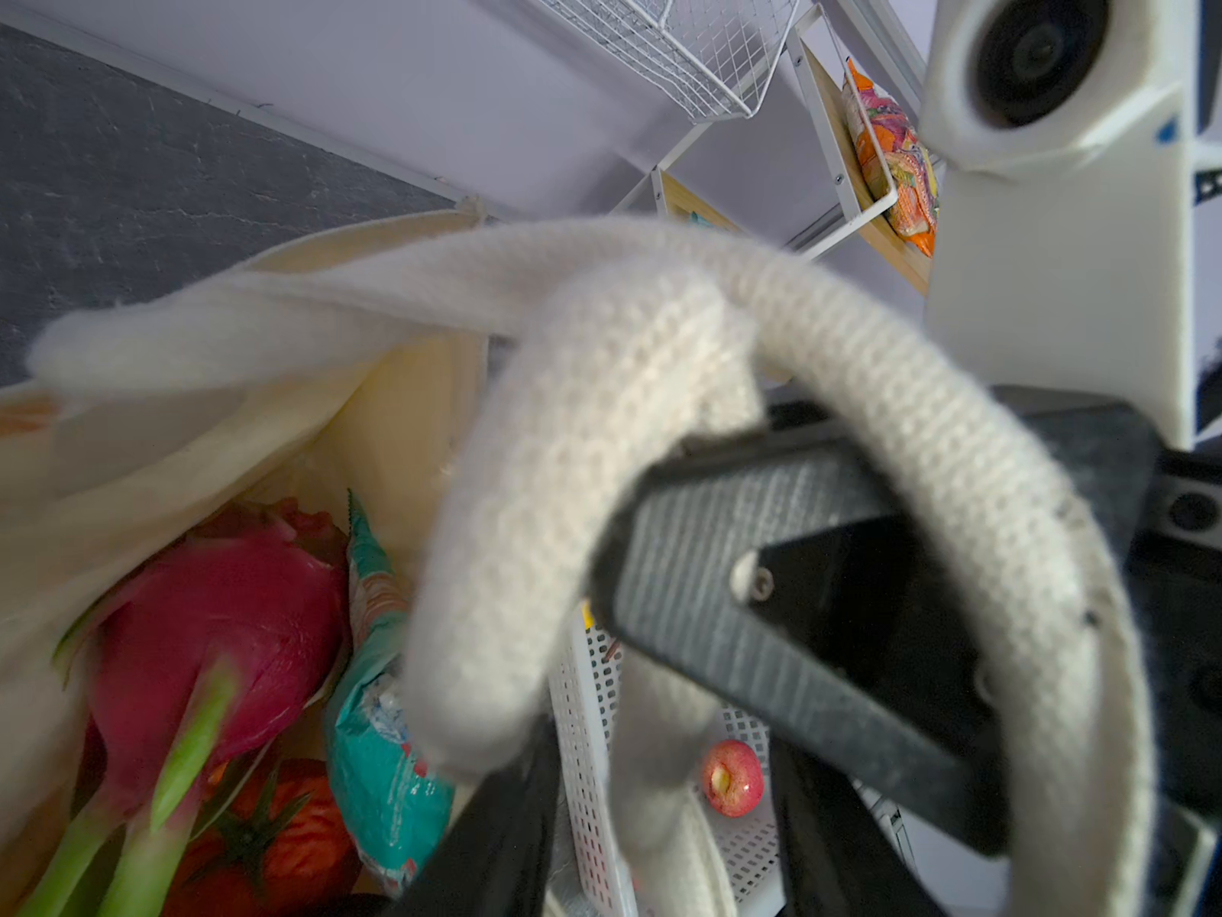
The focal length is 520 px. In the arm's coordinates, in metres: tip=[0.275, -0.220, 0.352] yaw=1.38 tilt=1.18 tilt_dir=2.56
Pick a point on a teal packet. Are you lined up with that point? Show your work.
Teal packet: pixel (381, 740)
Where the gripper would land if lowered straight down: (650, 750)
Error right in the picture ≈ 0.004 m
Error up in the picture ≈ 0.012 m
Picture right, in the arm's axes = (cos(yaw), sin(yaw)) = (cos(1.38), sin(1.38)) = (0.190, 0.982)
Picture up, in the arm's axes = (-sin(yaw), cos(yaw)) = (-0.982, 0.190)
Move = error right · picture right + error up · picture up = 0.004 · (0.190, 0.982) + 0.012 · (-0.982, 0.190) = (-0.011, 0.006) m
New position = tip + move = (0.275, -0.220) + (-0.011, 0.006) = (0.264, -0.214) m
Distance to move = √((-0.011)² + 0.006²) = 0.013 m
Lined up (within 0.02 m)? 0.013 < 0.02, so yes
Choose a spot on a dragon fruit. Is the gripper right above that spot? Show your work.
Dragon fruit: pixel (214, 619)
Where the gripper would land if lowered straight down: (650, 750)
Error right in the picture ≈ -0.059 m
Error up in the picture ≈ 0.052 m
Picture right, in the arm's axes = (cos(yaw), sin(yaw)) = (cos(1.38), sin(1.38)) = (0.190, 0.982)
Picture up, in the arm's axes = (-sin(yaw), cos(yaw)) = (-0.982, 0.190)
Move = error right · picture right + error up · picture up = -0.059 · (0.190, 0.982) + 0.052 · (-0.982, 0.190) = (-0.062, -0.048) m
New position = tip + move = (0.275, -0.220) + (-0.062, -0.048) = (0.213, -0.268) m
Distance to move = √((-0.062)² + (-0.048)²) = 0.078 m
Lined up (within 0.02 m)? 0.078 ≥ 0.02, so no
